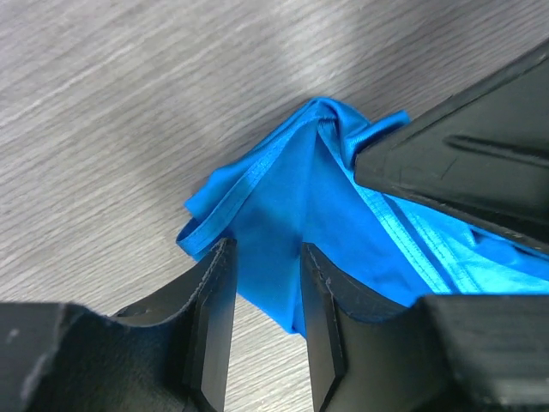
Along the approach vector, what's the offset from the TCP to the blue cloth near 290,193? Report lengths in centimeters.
about 2.5 cm

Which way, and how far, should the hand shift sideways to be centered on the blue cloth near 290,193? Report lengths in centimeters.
1.1 cm to the right

